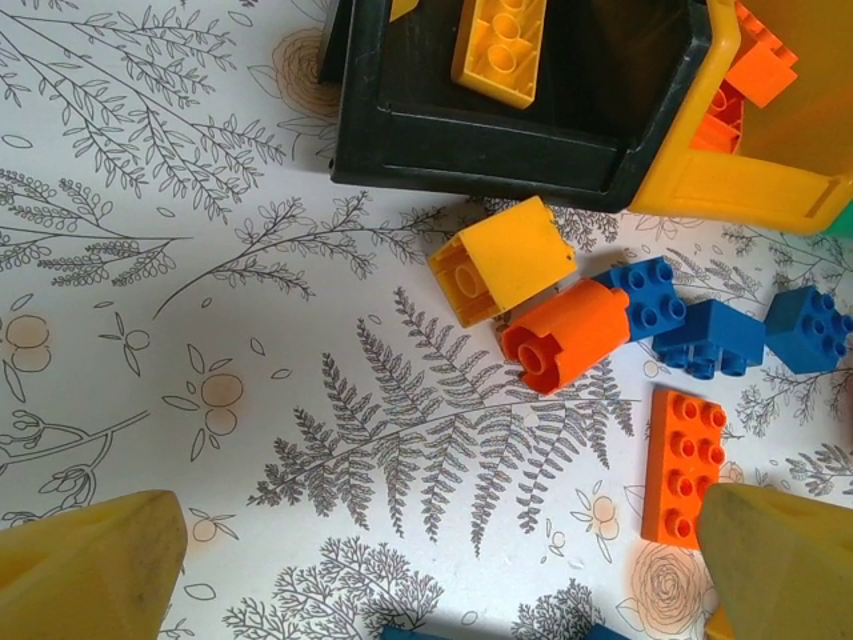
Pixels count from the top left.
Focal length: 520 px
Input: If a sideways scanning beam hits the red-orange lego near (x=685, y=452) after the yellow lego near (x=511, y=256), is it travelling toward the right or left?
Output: Right.
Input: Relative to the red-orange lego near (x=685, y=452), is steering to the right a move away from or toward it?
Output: Toward.
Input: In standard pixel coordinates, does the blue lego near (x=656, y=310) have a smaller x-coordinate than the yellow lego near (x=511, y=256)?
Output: No.
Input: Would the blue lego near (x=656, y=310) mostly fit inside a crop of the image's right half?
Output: Yes.
